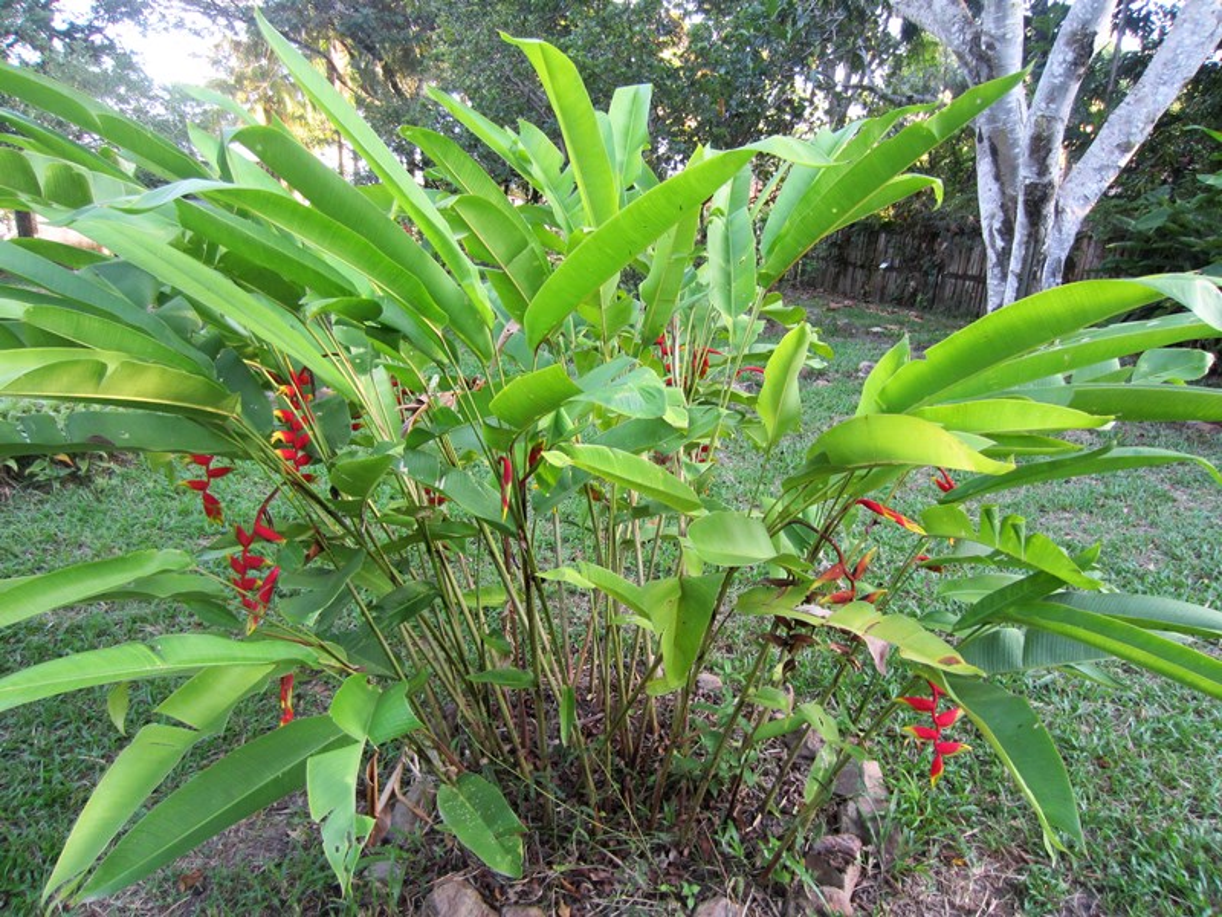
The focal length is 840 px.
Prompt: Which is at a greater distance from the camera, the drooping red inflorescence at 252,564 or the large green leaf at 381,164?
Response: The drooping red inflorescence

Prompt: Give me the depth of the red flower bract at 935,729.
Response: 4.9 ft

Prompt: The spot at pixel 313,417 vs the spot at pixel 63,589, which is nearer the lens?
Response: The spot at pixel 63,589

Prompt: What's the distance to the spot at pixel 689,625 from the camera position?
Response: 4.9 ft

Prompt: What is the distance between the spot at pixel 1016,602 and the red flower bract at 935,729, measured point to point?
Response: 0.9 ft

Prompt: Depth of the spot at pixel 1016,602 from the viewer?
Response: 4.9 ft

